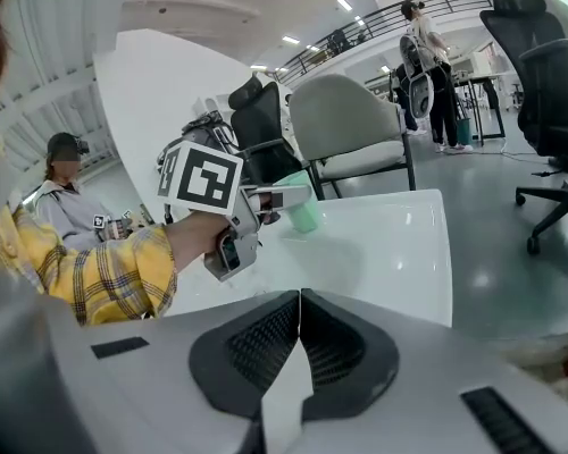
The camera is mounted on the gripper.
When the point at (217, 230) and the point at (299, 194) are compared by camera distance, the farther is the point at (299, 194).
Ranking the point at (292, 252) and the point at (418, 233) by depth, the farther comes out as the point at (292, 252).
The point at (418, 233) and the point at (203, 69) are 351 centimeters apart.
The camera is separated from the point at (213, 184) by 16 centimeters.
